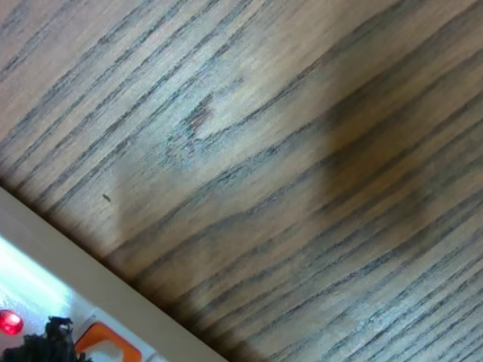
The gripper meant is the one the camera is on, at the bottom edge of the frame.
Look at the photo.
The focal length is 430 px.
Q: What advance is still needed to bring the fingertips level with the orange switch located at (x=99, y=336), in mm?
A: 10 mm
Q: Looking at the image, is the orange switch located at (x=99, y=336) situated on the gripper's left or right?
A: left
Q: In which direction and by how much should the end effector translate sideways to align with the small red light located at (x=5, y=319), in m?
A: left 0.069 m
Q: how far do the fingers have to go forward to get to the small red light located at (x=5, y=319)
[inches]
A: 0.3 in
